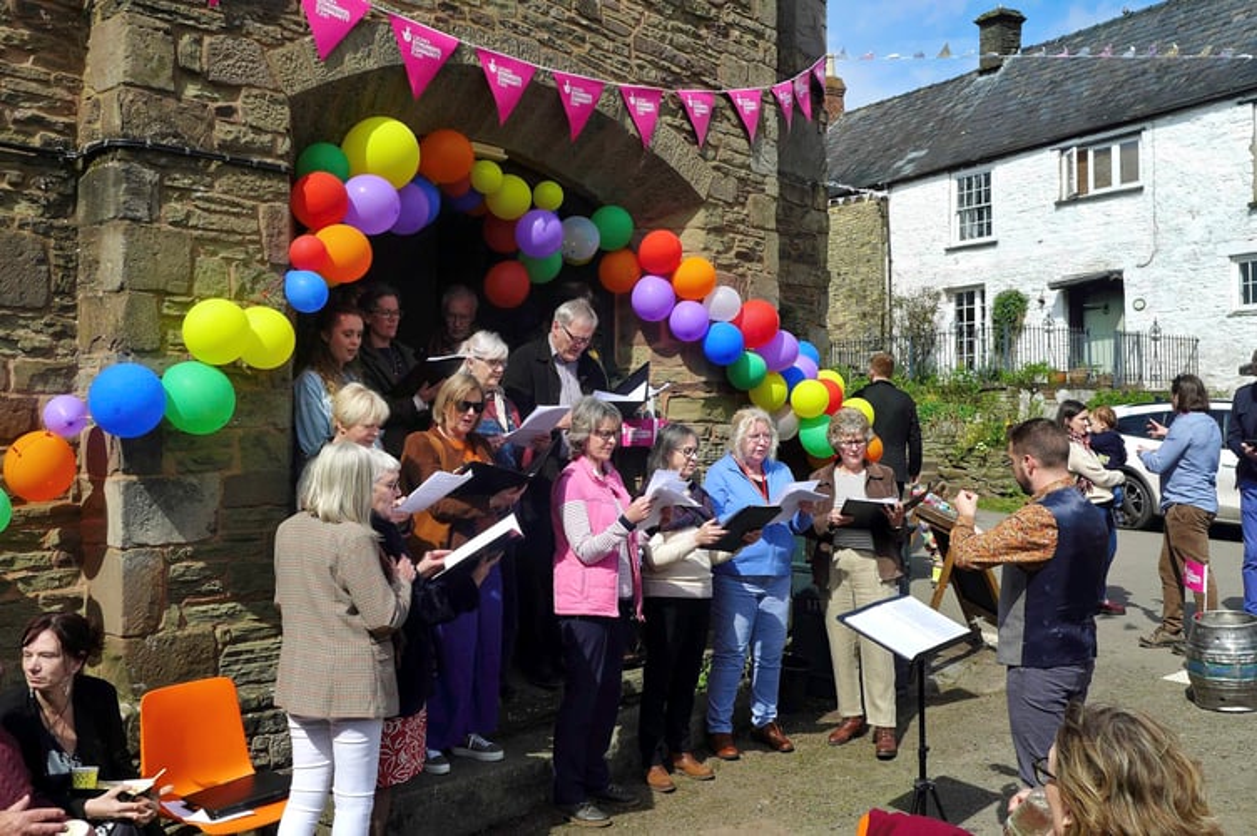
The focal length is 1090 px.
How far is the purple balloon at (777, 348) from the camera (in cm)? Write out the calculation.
Edge pixels: (766, 365), (796, 338)
Actual span ~ 28.4 cm
Span in pixels = sqrt((796 - 766)**2 + (365 - 338)**2) = 40 px
Distance from the camera = focal length * actual span / span in pixels = 1090 * 28.4 / 40 = 773.9 cm
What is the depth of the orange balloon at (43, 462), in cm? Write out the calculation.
Edge pixels: (0, 466), (77, 466)
Actual span ~ 31.6 cm
Span in pixels = 77 - 0 = 77 px
Distance from the camera = focal length * actual span / span in pixels = 1090 * 31.6 / 77 = 447.3 cm
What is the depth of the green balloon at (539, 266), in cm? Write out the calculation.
Edge pixels: (521, 262), (563, 262)
Actual span ~ 27.0 cm
Span in pixels = 563 - 521 = 42 px
Distance from the camera = focal length * actual span / span in pixels = 1090 * 27.0 / 42 = 700.7 cm
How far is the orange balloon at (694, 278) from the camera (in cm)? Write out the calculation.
Edge pixels: (671, 279), (716, 279)
Actual span ~ 29.7 cm
Span in pixels = 716 - 671 = 45 px
Distance from the camera = focal length * actual span / span in pixels = 1090 * 29.7 / 45 = 719.4 cm
